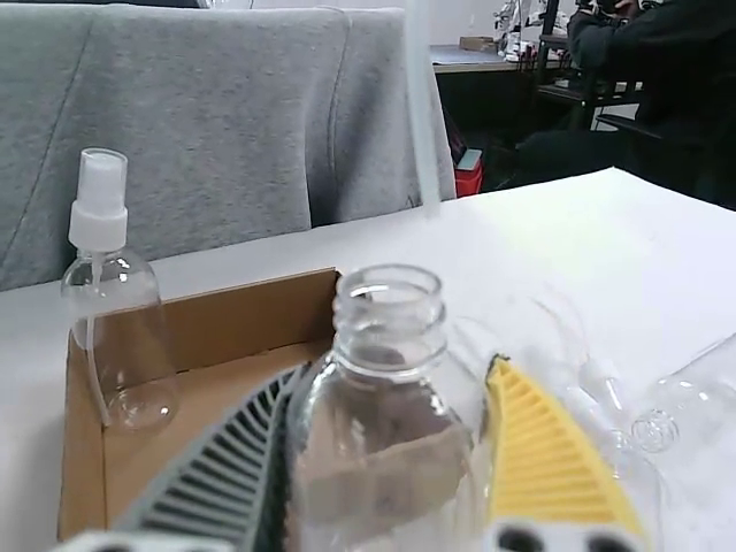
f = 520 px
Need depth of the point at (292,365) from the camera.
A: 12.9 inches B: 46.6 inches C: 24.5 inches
A

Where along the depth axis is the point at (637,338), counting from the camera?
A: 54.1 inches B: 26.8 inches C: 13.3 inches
C

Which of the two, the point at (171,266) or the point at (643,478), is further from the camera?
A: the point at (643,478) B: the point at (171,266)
B

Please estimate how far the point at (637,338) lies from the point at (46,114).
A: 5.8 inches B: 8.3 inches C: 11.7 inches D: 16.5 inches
D

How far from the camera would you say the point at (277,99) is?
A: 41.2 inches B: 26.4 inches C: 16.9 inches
C

